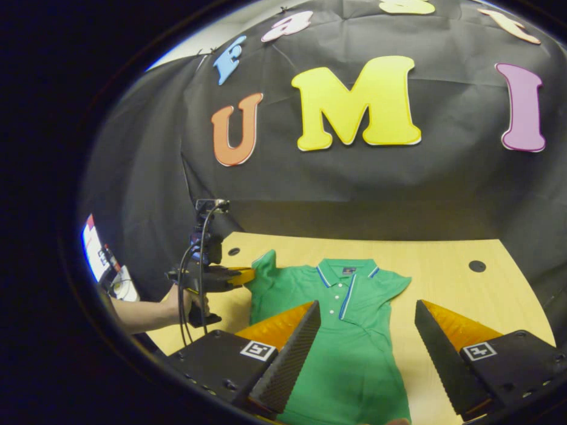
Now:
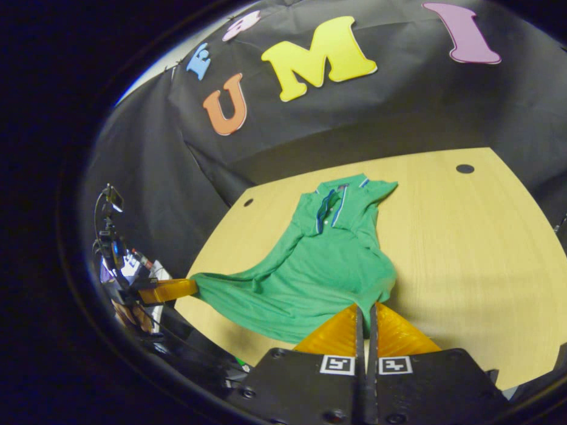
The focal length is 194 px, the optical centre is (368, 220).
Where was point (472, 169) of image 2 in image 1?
[484, 266]
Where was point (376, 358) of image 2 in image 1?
on the gripper
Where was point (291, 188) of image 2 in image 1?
[285, 251]
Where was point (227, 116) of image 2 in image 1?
[232, 144]
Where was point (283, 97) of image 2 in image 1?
[301, 144]
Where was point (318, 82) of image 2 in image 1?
[347, 138]
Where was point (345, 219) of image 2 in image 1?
[355, 313]
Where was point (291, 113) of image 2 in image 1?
[306, 168]
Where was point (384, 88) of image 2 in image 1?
[421, 169]
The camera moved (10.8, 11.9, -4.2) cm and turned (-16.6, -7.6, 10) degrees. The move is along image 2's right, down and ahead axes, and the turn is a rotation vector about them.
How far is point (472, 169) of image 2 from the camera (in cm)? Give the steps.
Match in image 1: (484, 266)
Lens distortion: too large to triangulate
Depth ≈ 49.8 cm
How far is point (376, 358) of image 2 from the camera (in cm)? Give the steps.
Match in image 1: it moves with the camera, so can't triangulate
Depth ≈ 6.9 cm
